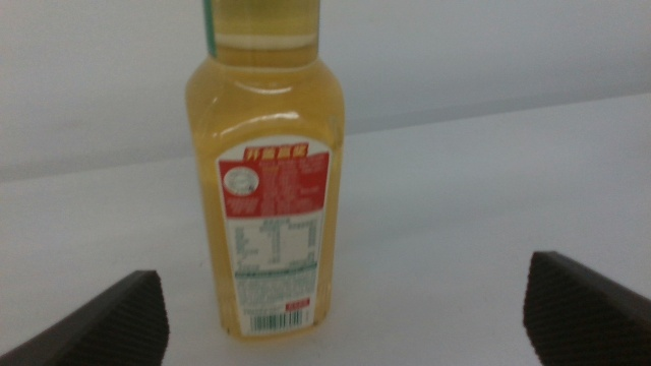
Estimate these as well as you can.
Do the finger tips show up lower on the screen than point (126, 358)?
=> No.
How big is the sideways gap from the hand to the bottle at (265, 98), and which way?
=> Just about 0.025 meters to the left.
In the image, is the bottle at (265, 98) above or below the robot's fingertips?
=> In the image, the bottle at (265, 98) is above the robot's fingertips.
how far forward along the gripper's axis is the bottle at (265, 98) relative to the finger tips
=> 0.064 meters along the approach axis.
